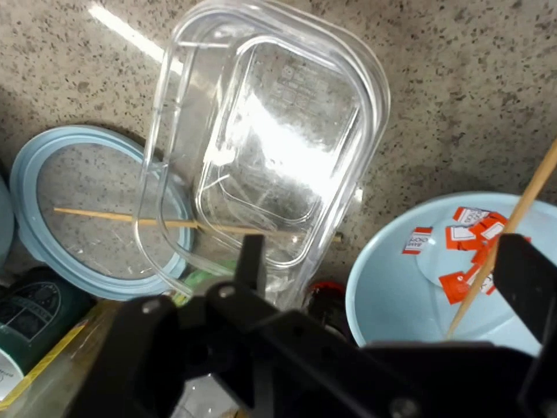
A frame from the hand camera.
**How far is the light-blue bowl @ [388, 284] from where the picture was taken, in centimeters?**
36.0 cm

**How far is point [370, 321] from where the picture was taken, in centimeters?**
35.1 cm

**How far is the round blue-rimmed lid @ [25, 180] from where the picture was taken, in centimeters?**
42.5 cm

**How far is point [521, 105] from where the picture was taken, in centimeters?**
30.0 cm

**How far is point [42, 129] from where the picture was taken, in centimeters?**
40.8 cm

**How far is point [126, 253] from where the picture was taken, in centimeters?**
44.9 cm

